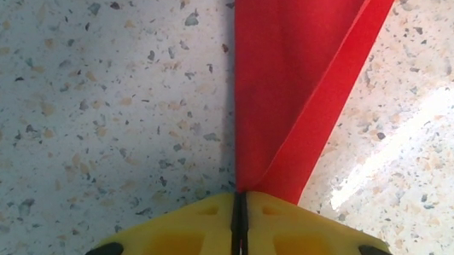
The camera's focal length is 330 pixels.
Operator: After going 3 cm forward, am I still short of the red sheet @ <303, 11>?
Robot: no
Operator: How far left or right should I steer the arm to line up with the red sheet @ <303, 11>?
Robot: right: 1.5 cm
Operator: End effector frame, image vertical: up or down toward the red sheet @ <303, 11>?
Robot: up
